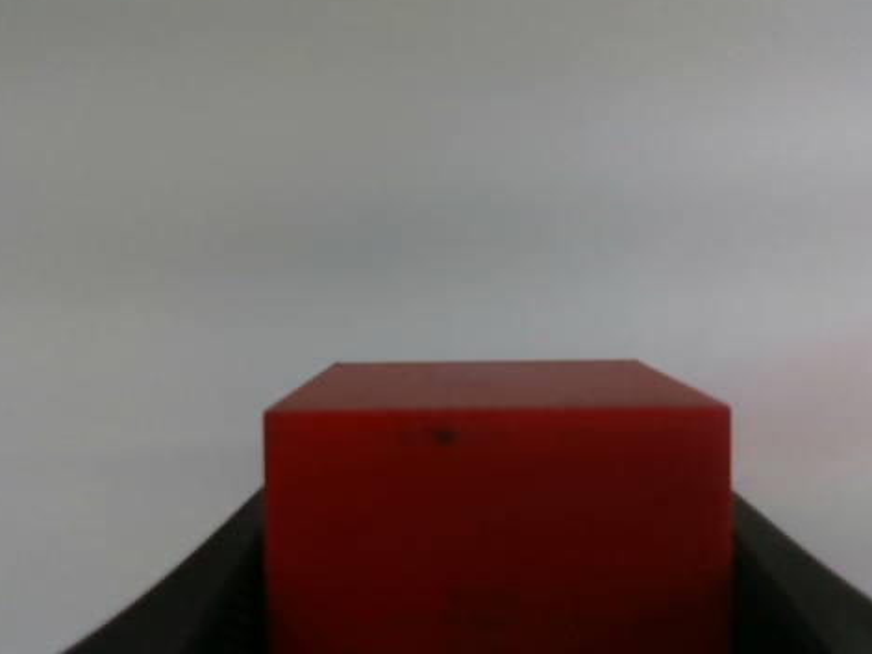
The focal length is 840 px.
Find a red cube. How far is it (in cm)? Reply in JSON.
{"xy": [498, 503], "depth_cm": 9.3}
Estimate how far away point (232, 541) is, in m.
0.095
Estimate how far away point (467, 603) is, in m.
0.094
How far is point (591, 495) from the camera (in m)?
0.094
